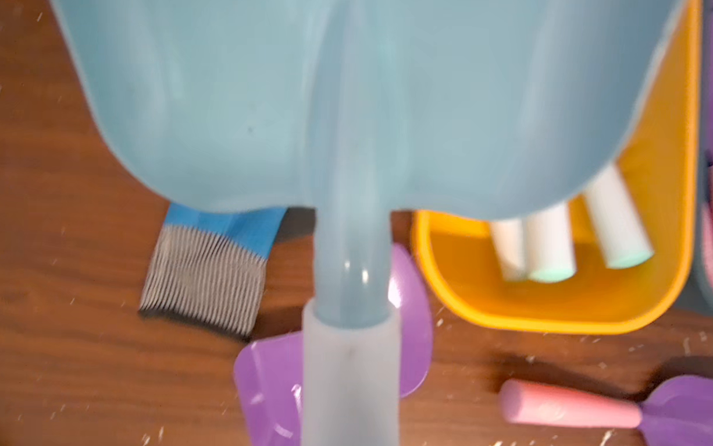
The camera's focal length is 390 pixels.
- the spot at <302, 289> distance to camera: 279mm
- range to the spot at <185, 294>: 258mm
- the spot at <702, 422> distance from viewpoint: 300mm
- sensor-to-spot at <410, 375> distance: 276mm
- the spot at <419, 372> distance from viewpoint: 276mm
